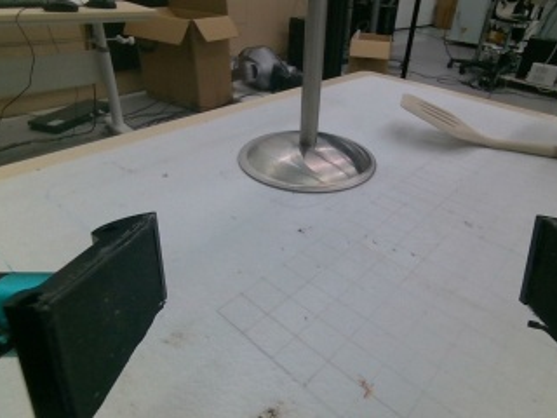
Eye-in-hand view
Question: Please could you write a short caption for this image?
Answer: A gripper's view of a metal stand and a slotted spatula on a white table in a cluttered room.

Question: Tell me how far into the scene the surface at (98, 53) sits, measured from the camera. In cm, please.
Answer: 172.1

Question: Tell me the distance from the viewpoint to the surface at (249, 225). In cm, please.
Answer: 31.1

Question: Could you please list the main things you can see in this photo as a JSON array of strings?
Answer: ["white tabletop with faint grid lines", "metal pole with a round metal base", "slotted spatula", "black gripper fingers", "cardboard boxes", "cables on the floor"]

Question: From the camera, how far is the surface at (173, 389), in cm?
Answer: 19.3

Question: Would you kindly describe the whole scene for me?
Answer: A robot gripper's black fingers reach over a white tabletop marked with faint grid lines. A shiny metal pole with a round base stands on the table, and a light-coloured slotted spatula lies to its right. Behind the table is a cluttered room with cardboard boxes, cables and equipment.

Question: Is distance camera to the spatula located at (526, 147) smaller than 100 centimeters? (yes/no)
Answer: yes

